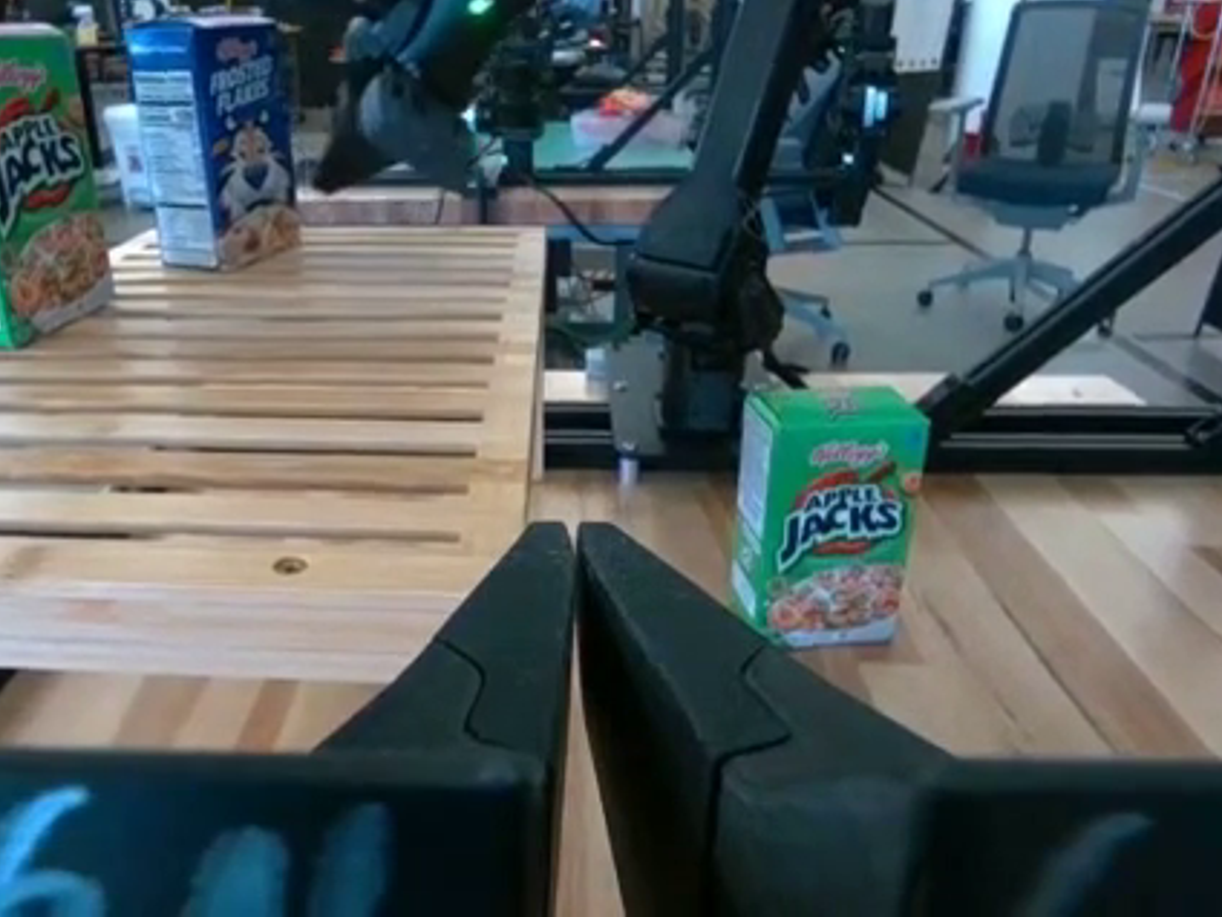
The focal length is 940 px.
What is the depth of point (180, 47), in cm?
43.9
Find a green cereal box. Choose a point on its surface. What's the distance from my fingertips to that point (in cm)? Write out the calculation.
Where the fingertips would meet: pixel (583, 569), depth ≈ 11.0 cm
Green cereal box: pixel (831, 445), depth ≈ 42.1 cm
Forward = object depth - fingertip depth = 42.1 - 11.0 = 31.1 cm
Right of the fingertips ≈ 14.1 cm
Down from the fingertips ≈ -0.1 cm
Total distance = √(forward² + right² + down²) = √(31.1² + 14.1² + (-0.1)²) = 34.1 cm
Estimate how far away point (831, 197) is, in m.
1.646
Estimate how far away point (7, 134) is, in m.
0.366
